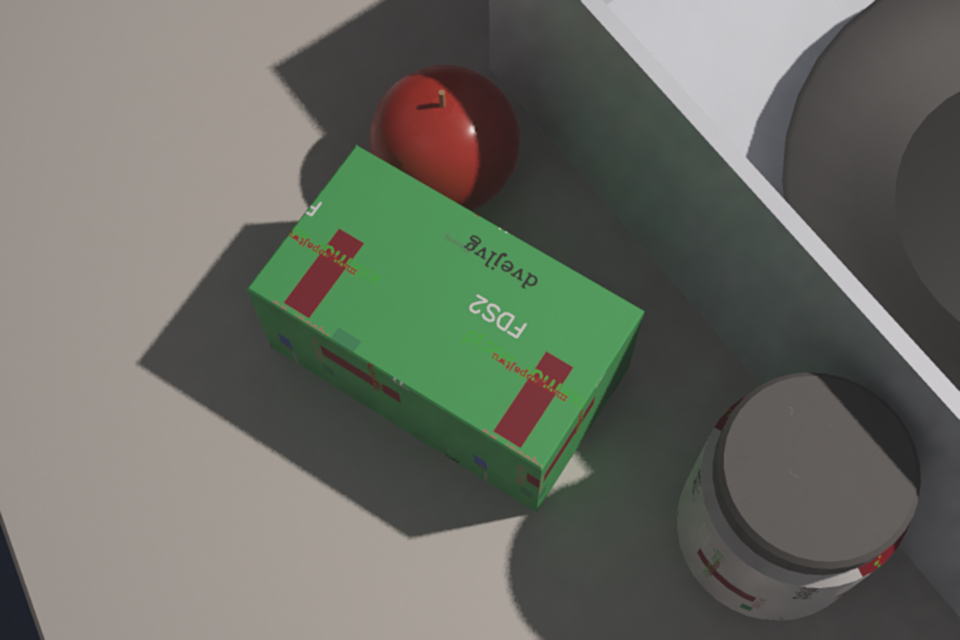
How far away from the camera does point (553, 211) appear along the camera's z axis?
60.9 cm

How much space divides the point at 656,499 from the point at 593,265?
106mm

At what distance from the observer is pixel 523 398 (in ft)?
1.666

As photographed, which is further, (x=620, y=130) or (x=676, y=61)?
(x=676, y=61)

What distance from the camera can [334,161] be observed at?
0.619 meters

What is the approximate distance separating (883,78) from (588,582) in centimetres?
26.1

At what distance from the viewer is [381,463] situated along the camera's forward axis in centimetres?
56.7

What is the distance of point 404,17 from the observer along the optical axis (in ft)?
2.120

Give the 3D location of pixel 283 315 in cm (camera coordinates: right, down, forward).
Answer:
(-7.5, -0.2, 52.7)

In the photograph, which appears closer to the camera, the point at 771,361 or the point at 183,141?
the point at 771,361

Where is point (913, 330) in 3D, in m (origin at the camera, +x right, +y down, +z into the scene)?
(0.180, 0.004, 0.572)

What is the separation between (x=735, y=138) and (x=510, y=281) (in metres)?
0.154

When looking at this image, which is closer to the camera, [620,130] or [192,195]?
[620,130]

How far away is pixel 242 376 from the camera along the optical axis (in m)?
0.582

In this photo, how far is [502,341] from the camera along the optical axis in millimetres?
516

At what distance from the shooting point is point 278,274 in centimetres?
52.7

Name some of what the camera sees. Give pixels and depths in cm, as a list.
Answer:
- box (446,325): 51.9 cm

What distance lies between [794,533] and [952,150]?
0.770ft
